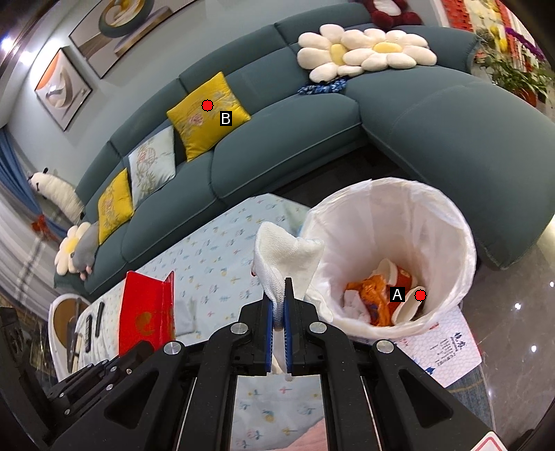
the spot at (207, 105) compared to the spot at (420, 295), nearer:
the spot at (420, 295)
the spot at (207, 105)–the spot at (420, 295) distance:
1.22 meters
